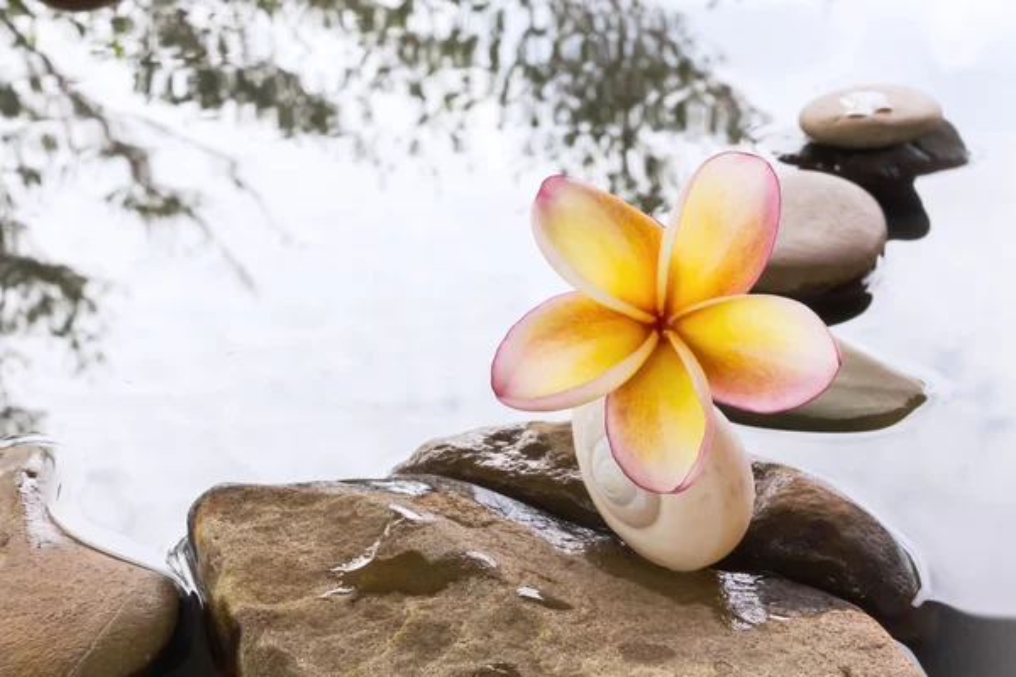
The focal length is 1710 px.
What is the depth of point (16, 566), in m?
0.421
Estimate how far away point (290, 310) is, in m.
0.553
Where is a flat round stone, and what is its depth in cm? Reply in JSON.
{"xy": [871, 115], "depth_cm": 61.4}
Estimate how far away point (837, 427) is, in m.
0.475
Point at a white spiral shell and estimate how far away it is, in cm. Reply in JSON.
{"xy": [669, 515], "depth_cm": 39.3}
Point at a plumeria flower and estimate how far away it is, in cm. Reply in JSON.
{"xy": [664, 319], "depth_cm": 37.9}
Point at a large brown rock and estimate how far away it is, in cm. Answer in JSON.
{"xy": [774, 530], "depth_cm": 41.7}
